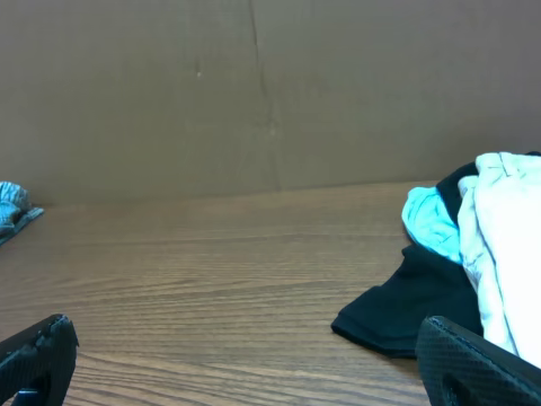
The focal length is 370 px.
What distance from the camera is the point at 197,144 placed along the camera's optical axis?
63.4 cm

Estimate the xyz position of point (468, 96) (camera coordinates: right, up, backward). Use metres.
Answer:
(0.278, 0.151, -0.533)

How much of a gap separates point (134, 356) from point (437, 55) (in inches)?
20.80

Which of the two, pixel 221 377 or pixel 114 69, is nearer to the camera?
pixel 221 377

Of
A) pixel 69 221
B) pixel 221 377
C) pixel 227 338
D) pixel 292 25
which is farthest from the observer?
pixel 69 221

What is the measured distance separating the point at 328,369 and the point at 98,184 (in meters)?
0.595

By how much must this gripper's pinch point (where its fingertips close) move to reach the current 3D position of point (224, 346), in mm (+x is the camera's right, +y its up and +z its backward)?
(-37, -101, -248)

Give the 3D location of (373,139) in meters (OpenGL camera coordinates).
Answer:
(0.160, 0.100, -0.583)

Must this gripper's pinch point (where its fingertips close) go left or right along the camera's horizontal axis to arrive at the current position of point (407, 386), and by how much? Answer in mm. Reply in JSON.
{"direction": "right", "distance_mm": 110}

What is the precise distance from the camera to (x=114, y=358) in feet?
1.139

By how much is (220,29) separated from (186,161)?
23.2cm

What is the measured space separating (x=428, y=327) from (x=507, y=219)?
1.078ft

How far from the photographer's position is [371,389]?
285 millimetres

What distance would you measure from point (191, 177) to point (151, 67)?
0.660 ft

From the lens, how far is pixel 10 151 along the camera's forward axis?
0.712 m

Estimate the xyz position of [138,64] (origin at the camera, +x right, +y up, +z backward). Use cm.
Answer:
(-21.6, 22.5, -57.9)

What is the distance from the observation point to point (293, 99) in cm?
57.0

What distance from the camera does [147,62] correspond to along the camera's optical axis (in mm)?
574

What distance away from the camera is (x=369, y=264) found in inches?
16.69

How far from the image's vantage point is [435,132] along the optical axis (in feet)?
1.854

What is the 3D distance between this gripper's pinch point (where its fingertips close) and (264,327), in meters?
0.278

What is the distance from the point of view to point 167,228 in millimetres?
586

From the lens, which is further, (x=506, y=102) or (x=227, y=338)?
(x=506, y=102)

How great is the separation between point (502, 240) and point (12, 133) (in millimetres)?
816

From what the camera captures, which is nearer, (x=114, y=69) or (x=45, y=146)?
(x=114, y=69)

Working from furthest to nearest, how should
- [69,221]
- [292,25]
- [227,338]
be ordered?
1. [69,221]
2. [292,25]
3. [227,338]

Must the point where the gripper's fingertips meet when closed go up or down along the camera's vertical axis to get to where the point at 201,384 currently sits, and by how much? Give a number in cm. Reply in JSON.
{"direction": "down", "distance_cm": 12.0}
